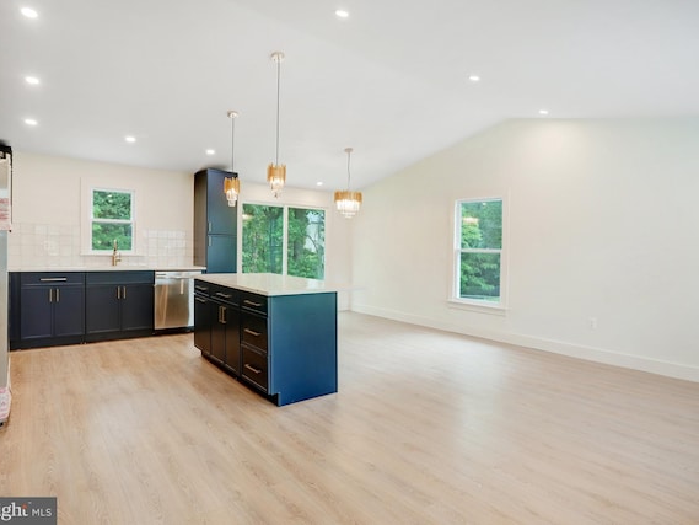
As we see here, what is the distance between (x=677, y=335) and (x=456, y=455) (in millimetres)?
3062

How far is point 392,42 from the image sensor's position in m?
3.23

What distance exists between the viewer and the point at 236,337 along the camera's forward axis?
369cm

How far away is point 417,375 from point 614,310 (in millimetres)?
2348

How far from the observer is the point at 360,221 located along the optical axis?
8091 mm

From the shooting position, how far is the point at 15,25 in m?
3.09

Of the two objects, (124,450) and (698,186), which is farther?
(698,186)

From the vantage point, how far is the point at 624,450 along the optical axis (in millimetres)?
2500

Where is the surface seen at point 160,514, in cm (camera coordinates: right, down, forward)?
(-85, 114, 192)

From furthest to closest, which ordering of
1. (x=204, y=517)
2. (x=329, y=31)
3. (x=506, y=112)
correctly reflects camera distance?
(x=506, y=112) > (x=329, y=31) > (x=204, y=517)

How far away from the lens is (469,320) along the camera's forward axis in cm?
595

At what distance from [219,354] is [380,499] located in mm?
2501

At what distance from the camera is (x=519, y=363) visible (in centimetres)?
447

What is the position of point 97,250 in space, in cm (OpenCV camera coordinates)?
(-336, -16, 572)

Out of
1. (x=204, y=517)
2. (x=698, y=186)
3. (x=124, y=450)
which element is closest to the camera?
(x=204, y=517)

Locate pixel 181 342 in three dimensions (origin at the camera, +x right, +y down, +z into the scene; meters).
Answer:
(-2.12, 1.01, 5.36)

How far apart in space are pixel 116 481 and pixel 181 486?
35 centimetres

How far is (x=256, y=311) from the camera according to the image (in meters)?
3.33

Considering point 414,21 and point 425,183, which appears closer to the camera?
point 414,21

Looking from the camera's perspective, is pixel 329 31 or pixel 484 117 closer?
pixel 329 31

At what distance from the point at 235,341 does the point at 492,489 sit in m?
2.42

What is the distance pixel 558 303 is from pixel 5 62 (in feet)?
19.4

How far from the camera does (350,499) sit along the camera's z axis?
202 centimetres
